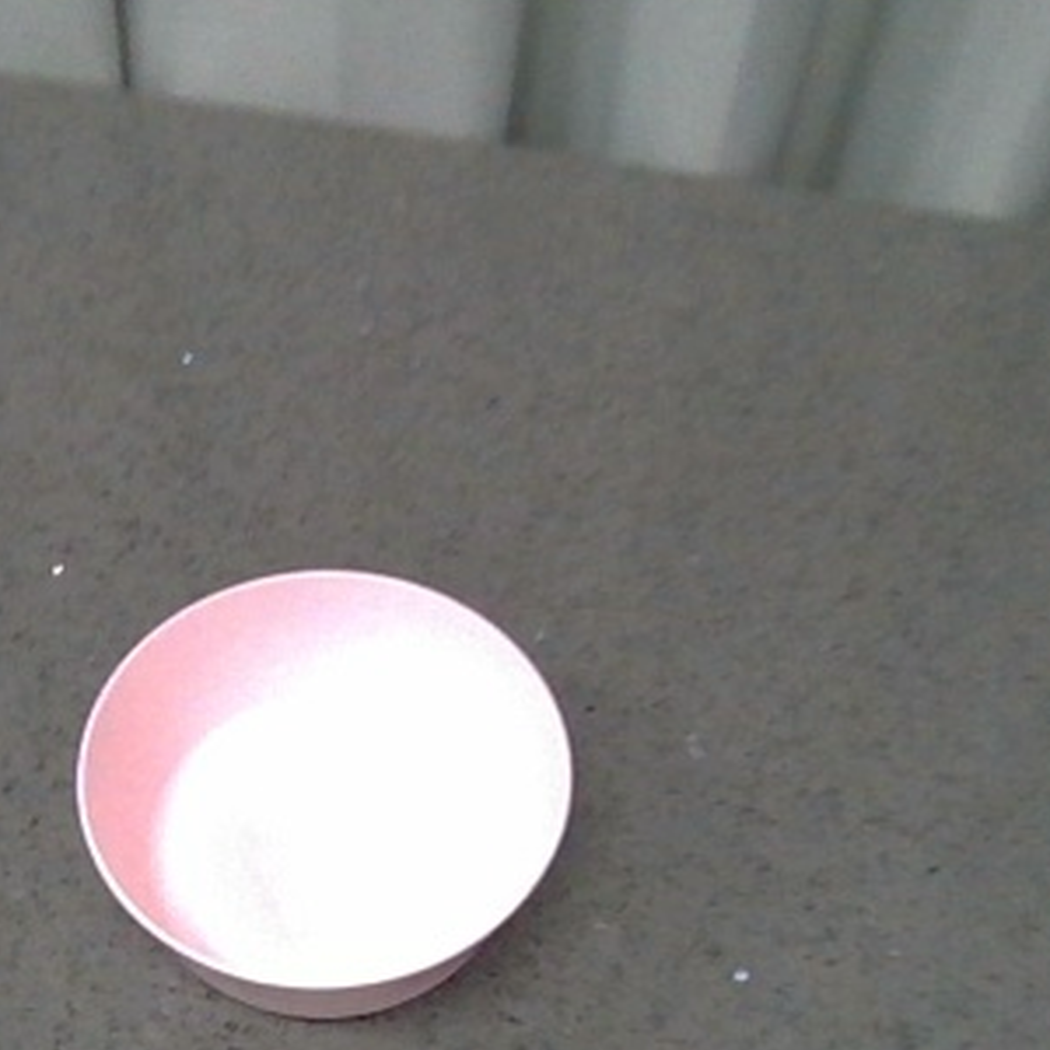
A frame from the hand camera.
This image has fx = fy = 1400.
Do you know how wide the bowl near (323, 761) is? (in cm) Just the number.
11.8
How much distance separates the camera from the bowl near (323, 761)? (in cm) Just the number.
39.4
